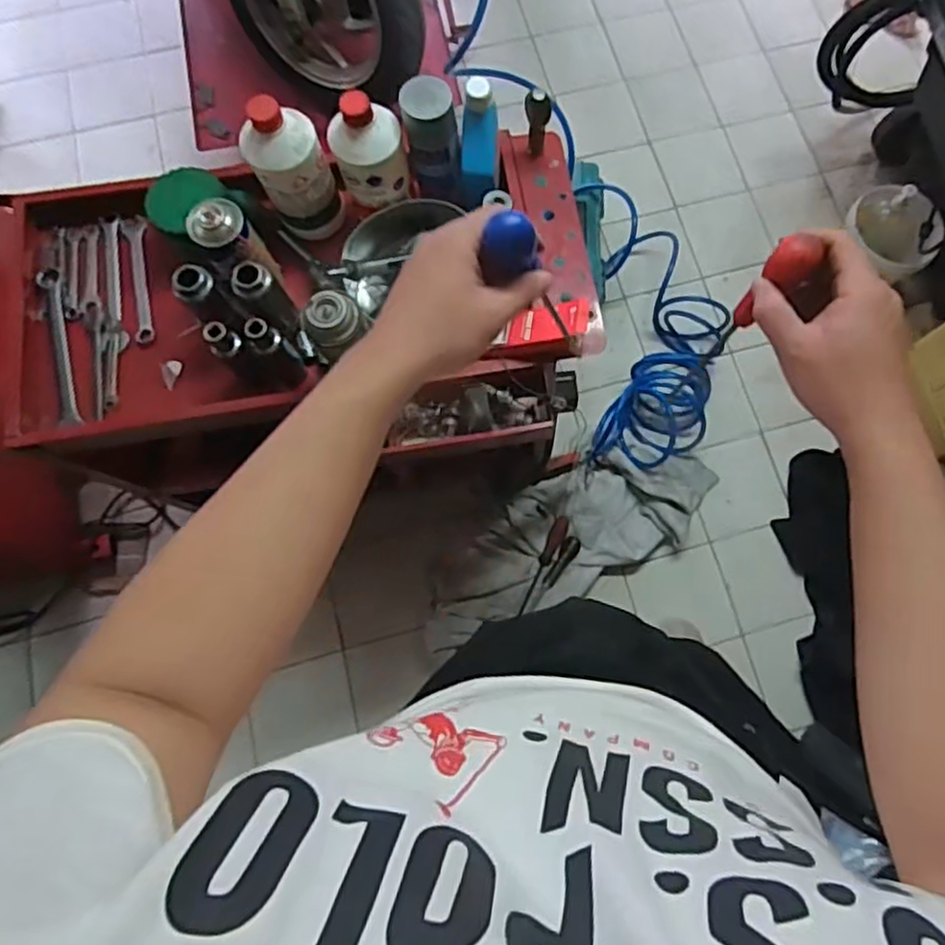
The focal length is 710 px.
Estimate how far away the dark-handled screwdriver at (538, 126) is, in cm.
94.2
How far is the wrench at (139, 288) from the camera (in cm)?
96.1
